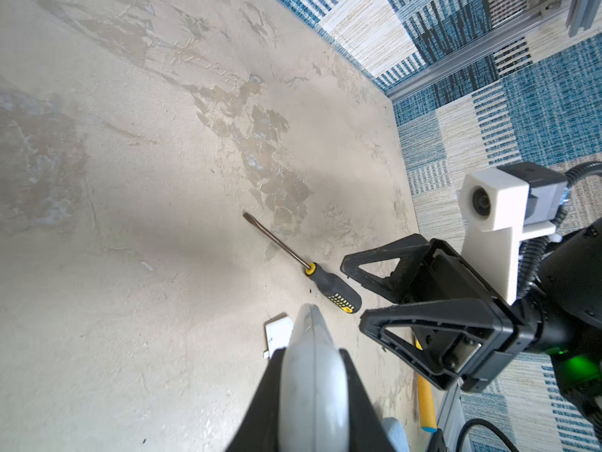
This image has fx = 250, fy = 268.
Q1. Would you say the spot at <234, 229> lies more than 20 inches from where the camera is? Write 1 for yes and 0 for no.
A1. 0

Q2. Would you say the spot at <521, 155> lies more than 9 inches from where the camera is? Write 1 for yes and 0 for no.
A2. 1

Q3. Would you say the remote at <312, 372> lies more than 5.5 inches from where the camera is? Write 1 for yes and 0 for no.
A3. 0

